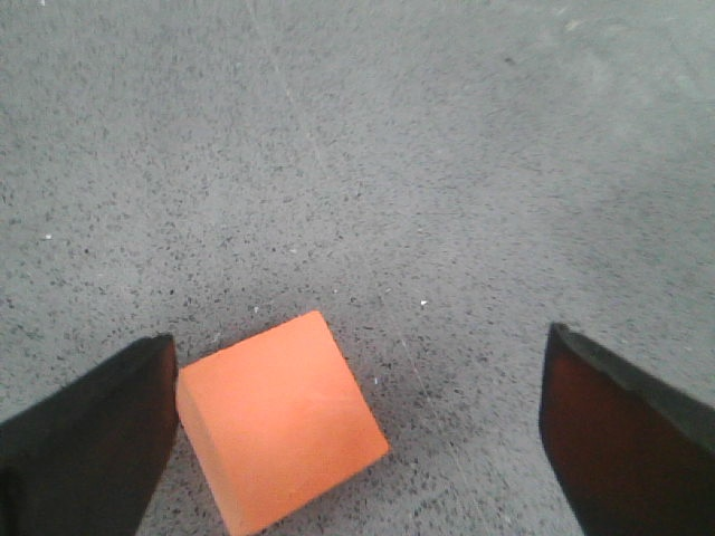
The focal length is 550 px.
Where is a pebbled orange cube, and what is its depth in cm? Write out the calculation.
Position in the image: (279, 423)
Edge pixels: (240, 342), (313, 497)
Apparent size = sqrt((313 - 240)**2 + (497 - 342)**2) = 171 px
True size ~ 6.1 cm
Depth = focal length * true size / apparent size = 550 * 6.1 / 171 = 19.6 cm
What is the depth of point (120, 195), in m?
0.292
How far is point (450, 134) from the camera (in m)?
0.394
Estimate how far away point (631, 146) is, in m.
0.451
